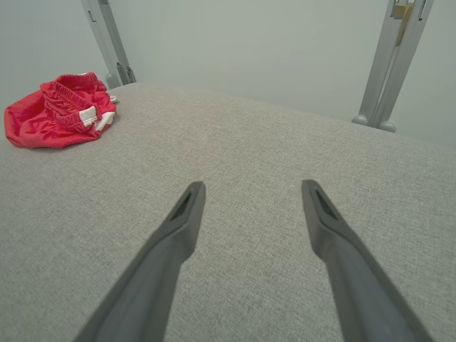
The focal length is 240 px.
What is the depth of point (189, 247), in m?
0.084
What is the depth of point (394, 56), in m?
0.523
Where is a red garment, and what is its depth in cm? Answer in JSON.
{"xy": [60, 117], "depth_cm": 35.0}
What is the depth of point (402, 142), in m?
0.331
